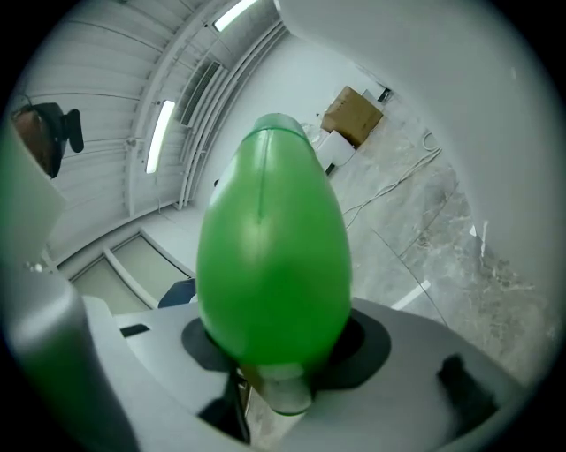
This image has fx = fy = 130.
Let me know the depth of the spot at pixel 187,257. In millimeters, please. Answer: 2143
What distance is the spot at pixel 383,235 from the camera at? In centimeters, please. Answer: 52.2
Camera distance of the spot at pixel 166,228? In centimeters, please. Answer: 229.0
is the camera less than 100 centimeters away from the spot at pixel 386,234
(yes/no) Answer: yes
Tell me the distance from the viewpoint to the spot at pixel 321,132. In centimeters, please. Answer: 199.2
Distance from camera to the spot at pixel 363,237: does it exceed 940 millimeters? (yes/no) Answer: no
